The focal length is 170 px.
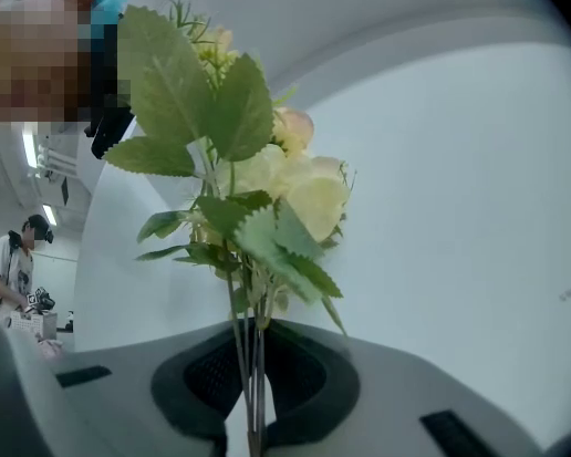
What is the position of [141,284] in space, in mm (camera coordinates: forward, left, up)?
(256, 294, -115)

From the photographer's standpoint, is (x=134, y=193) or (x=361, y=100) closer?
(x=361, y=100)

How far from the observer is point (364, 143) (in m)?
0.172

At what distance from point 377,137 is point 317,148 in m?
0.072

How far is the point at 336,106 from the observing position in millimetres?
201

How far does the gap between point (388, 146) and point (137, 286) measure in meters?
0.464

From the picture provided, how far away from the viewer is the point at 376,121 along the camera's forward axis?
0.556 feet

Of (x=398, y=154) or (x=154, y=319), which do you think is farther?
(x=154, y=319)

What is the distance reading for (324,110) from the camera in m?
0.209

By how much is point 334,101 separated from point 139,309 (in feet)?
1.625

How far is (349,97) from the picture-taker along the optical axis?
19.4 centimetres

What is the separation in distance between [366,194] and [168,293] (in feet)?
1.345

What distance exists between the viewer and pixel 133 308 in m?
0.226

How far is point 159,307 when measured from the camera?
0.899 feet

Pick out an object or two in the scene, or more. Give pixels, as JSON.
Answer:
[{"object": "thin stems", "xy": [250, 390]}]

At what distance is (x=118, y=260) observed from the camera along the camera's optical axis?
0.232 meters

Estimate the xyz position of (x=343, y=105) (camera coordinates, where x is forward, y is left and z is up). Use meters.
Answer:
(0.196, -0.081, 0.163)

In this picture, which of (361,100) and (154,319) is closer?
(361,100)
